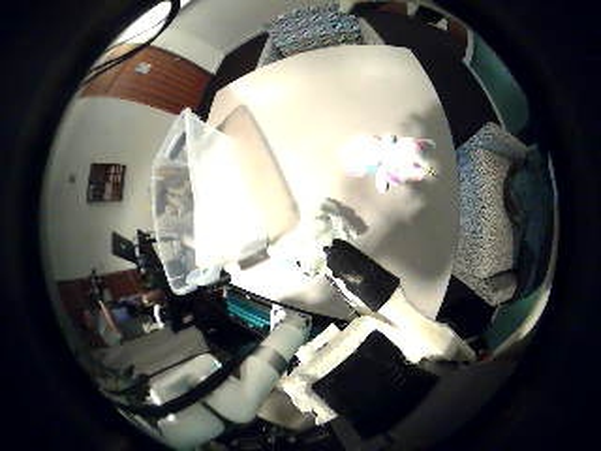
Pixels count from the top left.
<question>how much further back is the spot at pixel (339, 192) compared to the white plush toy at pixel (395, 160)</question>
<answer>around 4.2 in</answer>
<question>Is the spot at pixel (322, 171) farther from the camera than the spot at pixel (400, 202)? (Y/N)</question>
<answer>Y</answer>
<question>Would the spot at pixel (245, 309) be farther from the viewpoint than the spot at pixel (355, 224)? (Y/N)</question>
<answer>Y</answer>
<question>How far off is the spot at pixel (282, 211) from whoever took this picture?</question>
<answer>around 13.4 in</answer>
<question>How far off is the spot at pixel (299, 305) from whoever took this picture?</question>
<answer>around 13.0 in</answer>
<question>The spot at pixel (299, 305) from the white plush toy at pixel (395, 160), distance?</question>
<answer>around 14.7 in</answer>
